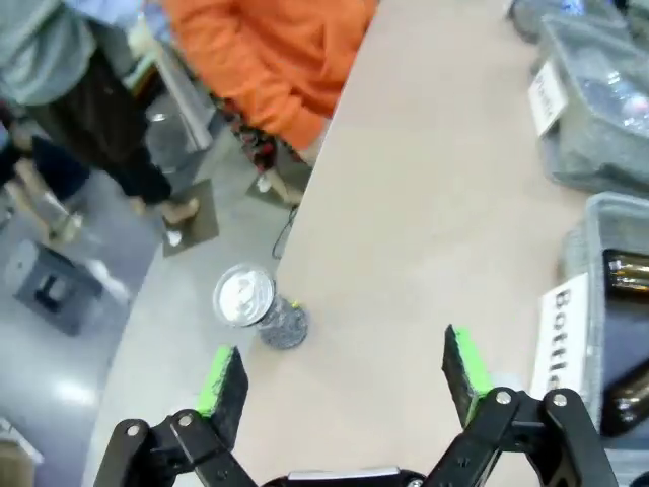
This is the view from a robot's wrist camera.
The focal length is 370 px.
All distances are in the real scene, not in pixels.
- point (x=166, y=337) → point (x=97, y=49) length: 1.12 m.
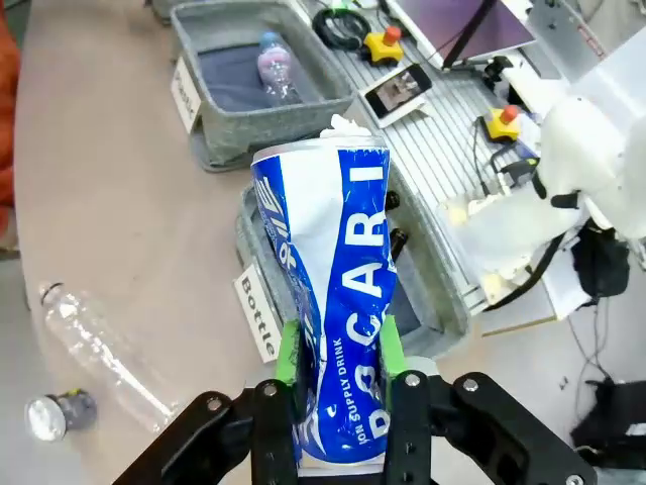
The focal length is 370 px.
- point (x=318, y=95) → point (x=313, y=238) length: 0.52 m.
